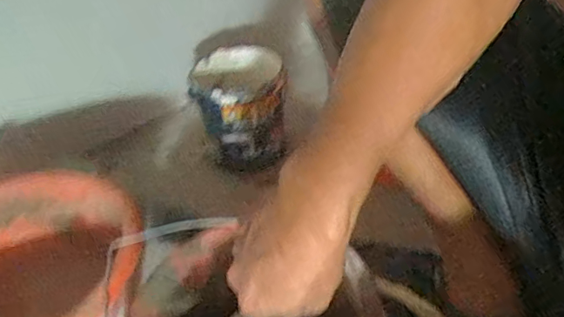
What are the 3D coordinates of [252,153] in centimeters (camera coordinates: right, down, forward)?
(-5.1, -0.8, 87.5)

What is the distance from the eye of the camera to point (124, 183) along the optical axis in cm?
88.8

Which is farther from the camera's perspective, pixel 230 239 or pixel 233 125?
pixel 233 125

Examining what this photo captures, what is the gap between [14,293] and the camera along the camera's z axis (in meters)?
0.627

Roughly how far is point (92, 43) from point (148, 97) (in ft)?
0.601

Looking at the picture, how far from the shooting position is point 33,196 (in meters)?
0.605

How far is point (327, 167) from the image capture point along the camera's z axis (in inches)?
13.66

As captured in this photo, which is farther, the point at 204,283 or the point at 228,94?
the point at 228,94

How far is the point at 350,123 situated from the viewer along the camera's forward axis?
1.132 ft

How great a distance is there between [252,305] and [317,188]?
4.07 inches

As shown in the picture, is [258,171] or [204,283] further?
[258,171]

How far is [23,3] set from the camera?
808 millimetres

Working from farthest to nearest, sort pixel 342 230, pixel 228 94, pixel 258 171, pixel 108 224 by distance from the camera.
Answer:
pixel 258 171 > pixel 228 94 > pixel 108 224 > pixel 342 230

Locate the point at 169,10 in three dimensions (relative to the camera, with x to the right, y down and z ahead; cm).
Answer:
(-22.6, -29.7, 100.2)

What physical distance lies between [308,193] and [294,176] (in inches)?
0.68

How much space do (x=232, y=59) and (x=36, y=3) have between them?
32.9cm

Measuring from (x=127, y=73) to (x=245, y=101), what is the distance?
53.0 cm

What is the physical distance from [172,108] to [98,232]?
43.7cm

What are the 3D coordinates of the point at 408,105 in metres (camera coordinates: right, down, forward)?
(0.089, -0.037, 0.351)

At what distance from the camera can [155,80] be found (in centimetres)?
127.8

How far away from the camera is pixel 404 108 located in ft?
1.153

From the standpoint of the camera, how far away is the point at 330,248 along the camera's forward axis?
35.0 cm

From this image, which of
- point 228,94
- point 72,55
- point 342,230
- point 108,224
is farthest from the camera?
point 72,55
